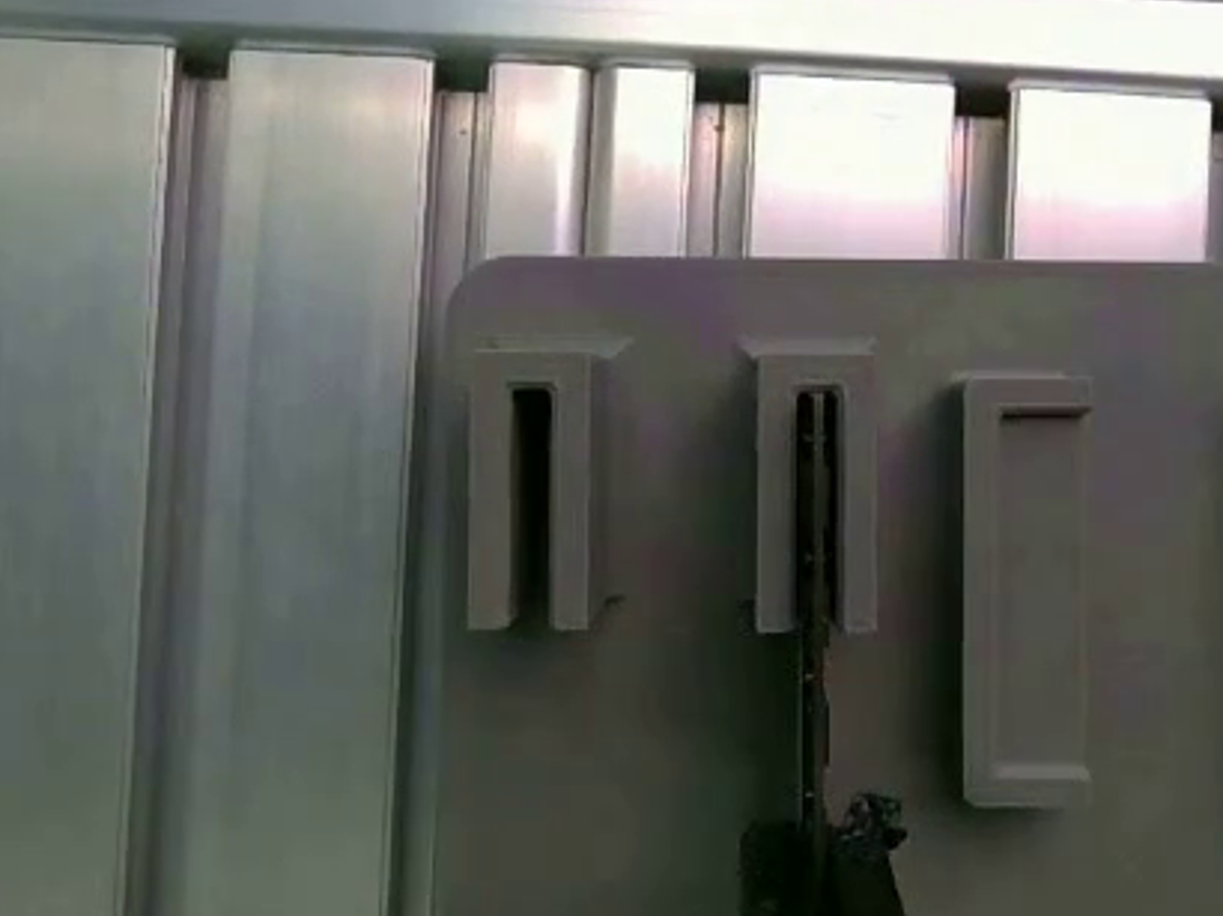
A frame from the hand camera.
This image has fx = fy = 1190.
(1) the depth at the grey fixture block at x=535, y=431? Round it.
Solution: The grey fixture block at x=535, y=431 sits about 16cm away.
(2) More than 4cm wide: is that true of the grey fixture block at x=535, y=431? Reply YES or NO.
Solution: NO
